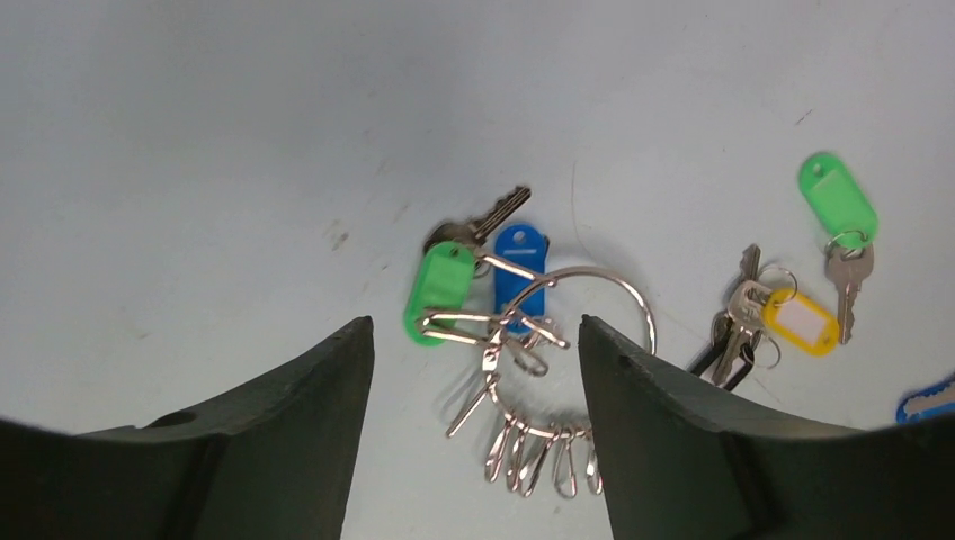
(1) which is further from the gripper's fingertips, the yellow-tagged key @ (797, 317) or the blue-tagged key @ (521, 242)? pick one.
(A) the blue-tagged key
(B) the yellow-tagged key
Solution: (B)
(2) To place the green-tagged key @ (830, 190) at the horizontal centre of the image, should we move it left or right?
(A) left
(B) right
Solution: (A)
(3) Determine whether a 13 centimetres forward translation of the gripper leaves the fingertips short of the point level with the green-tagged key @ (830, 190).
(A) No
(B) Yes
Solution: (A)
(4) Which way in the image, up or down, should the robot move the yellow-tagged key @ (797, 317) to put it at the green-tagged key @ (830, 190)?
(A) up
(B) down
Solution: (A)
